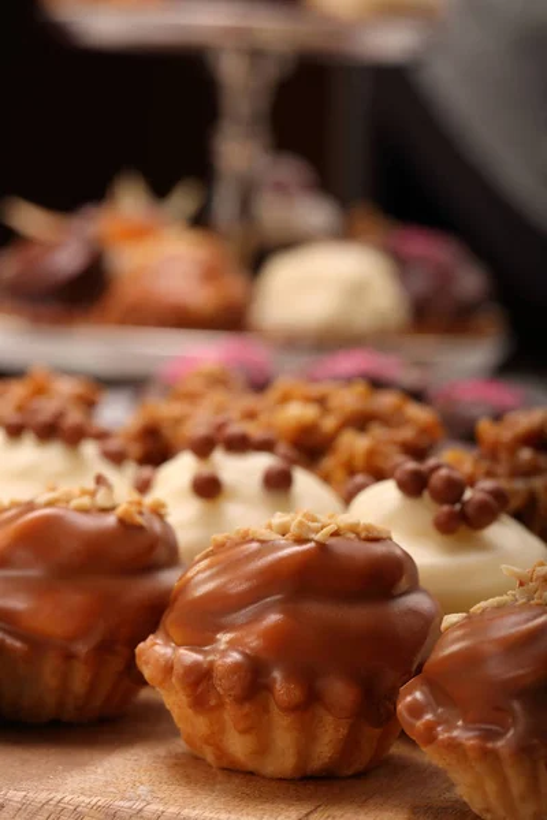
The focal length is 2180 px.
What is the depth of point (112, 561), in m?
0.46
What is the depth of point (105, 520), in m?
0.46
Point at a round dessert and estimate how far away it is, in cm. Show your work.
Location: (293, 647)
Opposite edges: (175, 720), (416, 570)
Size in pixels = √((416 − 175)² + (720 − 570)²) = 284 px
Real size ≈ 5.6 cm
Distance = focal length × real size / size in pixels = 2180 × 5.6 / 284 = 43.0 cm
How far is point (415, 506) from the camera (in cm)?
47.7
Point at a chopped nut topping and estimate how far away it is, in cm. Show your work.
Location: (304, 529)
Opposite edges: (214, 536), (386, 529)
Size in pixels = √((386 − 214)² + (536 − 529)²) = 172 px
Real size ≈ 3.5 cm
Distance = focal length × real size / size in pixels = 2180 × 3.5 / 172 = 44.4 cm
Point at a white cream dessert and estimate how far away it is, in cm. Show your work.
Location: (234, 494)
Opposite edges: (153, 495), (328, 487)
Size in pixels = √((328 − 153)² + (495 − 487)²) = 175 px
Real size ≈ 4.0 cm
Distance = focal length × real size / size in pixels = 2180 × 4.0 / 175 = 49.8 cm
